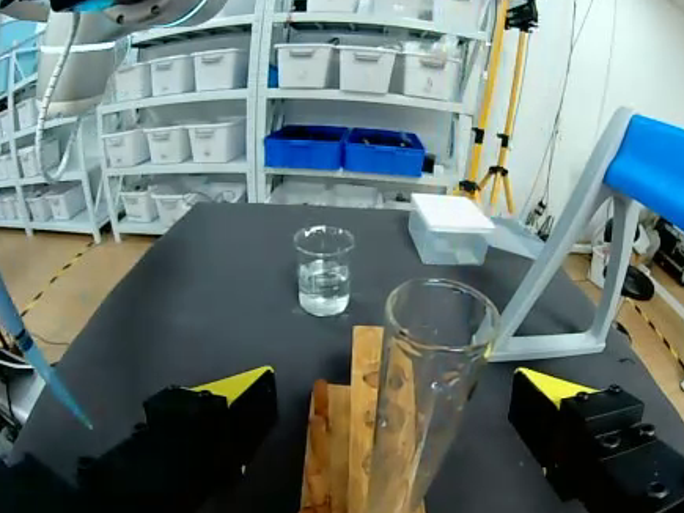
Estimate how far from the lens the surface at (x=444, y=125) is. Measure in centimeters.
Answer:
about 207.4 cm
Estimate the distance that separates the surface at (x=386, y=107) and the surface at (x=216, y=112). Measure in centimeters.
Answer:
about 118.8 cm
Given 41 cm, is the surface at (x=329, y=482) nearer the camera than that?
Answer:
yes
